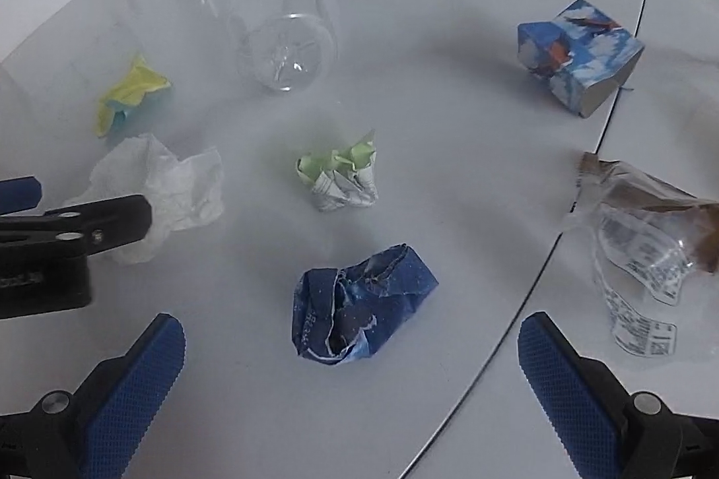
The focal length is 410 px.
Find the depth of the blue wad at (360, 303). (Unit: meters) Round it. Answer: About 0.13 meters.
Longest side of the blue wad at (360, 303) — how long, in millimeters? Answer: About 54 millimeters.
